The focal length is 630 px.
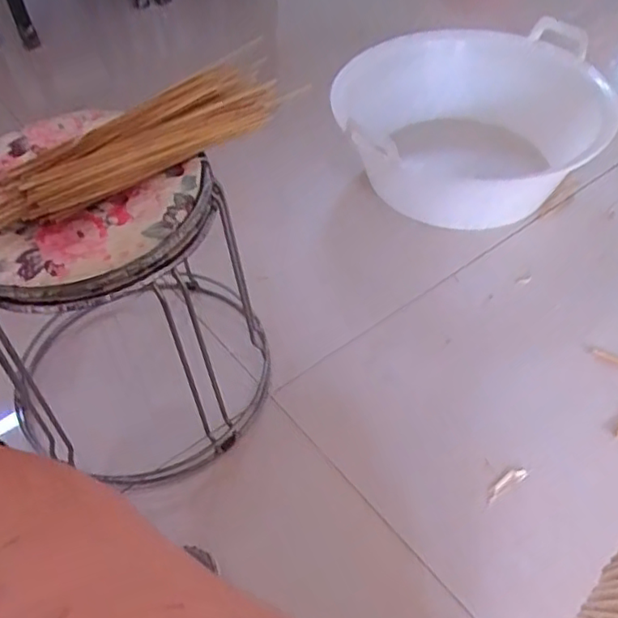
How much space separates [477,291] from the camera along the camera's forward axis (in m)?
1.034

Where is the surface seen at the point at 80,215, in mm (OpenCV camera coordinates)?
(-233, -95, 644)

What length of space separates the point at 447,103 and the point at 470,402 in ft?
2.144

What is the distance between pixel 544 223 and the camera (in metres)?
1.150

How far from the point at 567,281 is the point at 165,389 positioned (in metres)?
0.801

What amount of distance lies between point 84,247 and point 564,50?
973 millimetres

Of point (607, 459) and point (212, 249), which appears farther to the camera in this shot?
point (212, 249)

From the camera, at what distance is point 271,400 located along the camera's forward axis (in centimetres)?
89.1

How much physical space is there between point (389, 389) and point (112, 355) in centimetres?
58.6

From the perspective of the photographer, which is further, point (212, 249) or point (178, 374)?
point (178, 374)

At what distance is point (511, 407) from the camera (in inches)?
34.20

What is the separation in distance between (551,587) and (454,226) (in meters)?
0.672

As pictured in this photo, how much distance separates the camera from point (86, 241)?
0.625 metres

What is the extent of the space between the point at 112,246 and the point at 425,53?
841mm

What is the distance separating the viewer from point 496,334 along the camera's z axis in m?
0.963

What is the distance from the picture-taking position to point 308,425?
864 millimetres

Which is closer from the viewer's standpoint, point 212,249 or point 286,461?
point 286,461

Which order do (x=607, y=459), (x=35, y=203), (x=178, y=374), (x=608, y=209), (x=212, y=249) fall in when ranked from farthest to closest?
1. (x=178, y=374)
2. (x=608, y=209)
3. (x=212, y=249)
4. (x=607, y=459)
5. (x=35, y=203)

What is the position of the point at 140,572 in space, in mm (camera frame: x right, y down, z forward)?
(-36, 56, 132)

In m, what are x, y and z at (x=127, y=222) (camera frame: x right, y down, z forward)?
(-0.187, -0.089, 0.651)

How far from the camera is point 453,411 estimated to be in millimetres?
870

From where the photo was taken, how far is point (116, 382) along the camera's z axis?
4.192 ft

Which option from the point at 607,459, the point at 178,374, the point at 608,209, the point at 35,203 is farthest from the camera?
the point at 178,374
